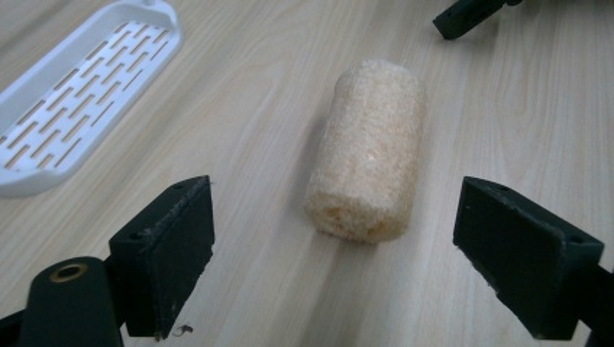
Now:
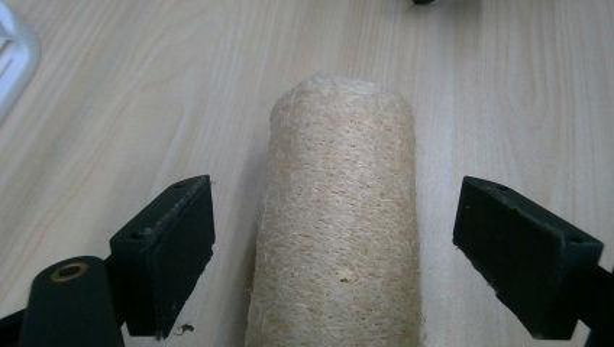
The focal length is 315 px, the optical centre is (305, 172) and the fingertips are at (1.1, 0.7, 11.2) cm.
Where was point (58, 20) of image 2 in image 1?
[197, 22]
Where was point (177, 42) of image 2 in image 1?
[273, 43]
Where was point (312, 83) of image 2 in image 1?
[365, 62]
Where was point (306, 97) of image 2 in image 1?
[361, 69]
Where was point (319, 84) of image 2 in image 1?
[370, 63]
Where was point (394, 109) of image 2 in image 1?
[414, 83]
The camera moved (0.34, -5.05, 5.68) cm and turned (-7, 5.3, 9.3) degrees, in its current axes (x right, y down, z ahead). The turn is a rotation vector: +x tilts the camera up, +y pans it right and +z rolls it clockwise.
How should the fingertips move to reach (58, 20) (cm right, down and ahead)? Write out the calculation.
Match in image 1: (197, 22)
Lens distortion: small
With the camera's turn undone = (197, 22) rotated by (7, -5.3, -9.3) degrees = (125, -11)
Shift in x = 125 − 58 = 67 px
Pixels from centre = 125 − 305 = -180 px
Depth = (focal length × move right − pixels from centre × move ahead) ÷ shift = (315 × 0.34 − (-180) × 5.68) ÷ 67 = (107.1 − (-1022.4)) ÷ 67 = 1129.5 ÷ 67 = 16.9 cm
Right of the camera ≈ -13.4 cm
Down from the camera ≈ -8.3 cm
Offset = (right, down, depth) − fingertips = (-13.4, -8.3, 16.9) − (1.1, 0.7, 11.2) = (-14.5, -9.0, 5.7) cm
Would the fingertips close on that exact spot? no
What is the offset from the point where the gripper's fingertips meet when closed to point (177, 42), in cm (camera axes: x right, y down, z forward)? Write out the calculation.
Match in image 1: (273, 43)
Lens distortion: small
With the camera's turn undone = (273, 43) rotated by (7, -5.3, -9.3) degrees = (215, 3)
Shift in y = 3 − 42 = -39 px
Pixels from centre = 3 − 172 = -169 px
Depth = (focal length × move down − pixels from centre × move ahead) ÷ shift = (315 × (-5.05) − (-169) × 5.68) ÷ (-39) = (-1590.75 − (-959.92)) ÷ (-39) = -630.83 ÷ (-39) = 16.2 cm
Right of the camera ≈ -6.7 cm
Down from the camera ≈ -6.8 cm
Offset = (right, down, depth) − fingertips = (-6.7, -6.8, 16.2) − (1.1, 0.7, 11.2) = (-7.8, -7.5, 5.0) cm
Would the fingertips close on that exact spot? no
